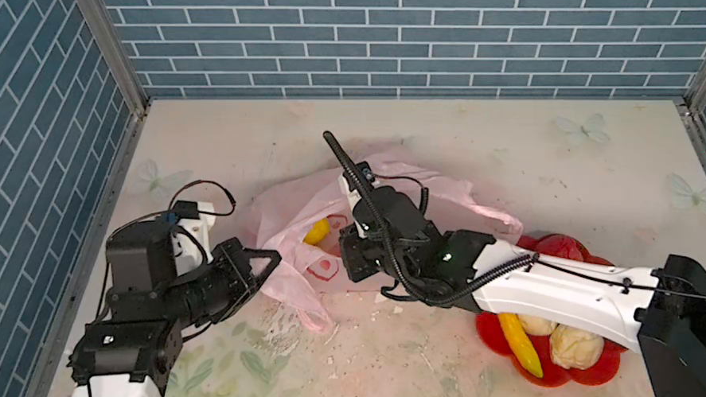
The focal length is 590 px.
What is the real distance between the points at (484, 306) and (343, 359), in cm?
36.7
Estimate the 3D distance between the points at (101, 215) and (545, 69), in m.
0.924
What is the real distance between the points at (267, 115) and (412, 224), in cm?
64.7
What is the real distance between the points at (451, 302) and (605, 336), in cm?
15.9
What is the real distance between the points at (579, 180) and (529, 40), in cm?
29.1
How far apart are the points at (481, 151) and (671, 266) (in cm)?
65.6
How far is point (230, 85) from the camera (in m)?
1.252
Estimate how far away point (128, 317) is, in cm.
58.5
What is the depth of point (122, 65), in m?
1.165
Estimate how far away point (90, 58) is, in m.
1.094
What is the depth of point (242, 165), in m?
1.126
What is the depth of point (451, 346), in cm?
90.1
